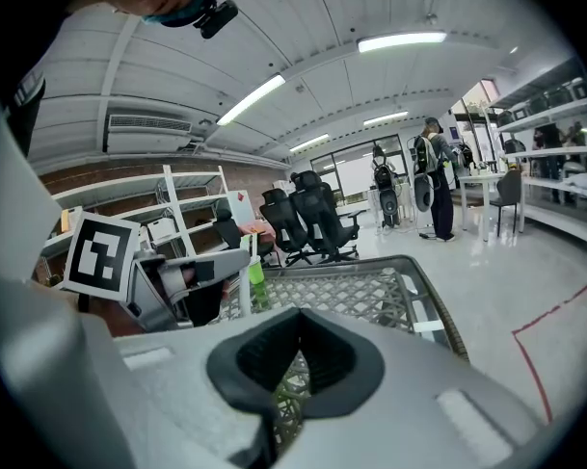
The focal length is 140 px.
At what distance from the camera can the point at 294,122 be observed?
3.115m

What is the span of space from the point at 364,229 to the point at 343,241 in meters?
1.941

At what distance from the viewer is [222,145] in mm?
3199

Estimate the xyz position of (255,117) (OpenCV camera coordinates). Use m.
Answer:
(-0.815, -2.445, 2.549)

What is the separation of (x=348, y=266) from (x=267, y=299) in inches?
10.17

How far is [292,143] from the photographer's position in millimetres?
4202

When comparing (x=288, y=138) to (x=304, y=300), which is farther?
(x=288, y=138)

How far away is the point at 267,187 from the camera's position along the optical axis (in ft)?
15.503

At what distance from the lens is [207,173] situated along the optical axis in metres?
2.228

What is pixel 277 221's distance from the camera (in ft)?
6.145

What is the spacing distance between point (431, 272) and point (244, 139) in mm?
4422

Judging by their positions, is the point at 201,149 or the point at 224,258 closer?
the point at 224,258

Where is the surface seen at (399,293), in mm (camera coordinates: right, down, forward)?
(218, 122, 246)

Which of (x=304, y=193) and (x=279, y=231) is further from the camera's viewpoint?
(x=279, y=231)

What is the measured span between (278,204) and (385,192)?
188.1 centimetres

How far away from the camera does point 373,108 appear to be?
2.570 meters

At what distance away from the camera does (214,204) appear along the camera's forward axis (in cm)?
282.3
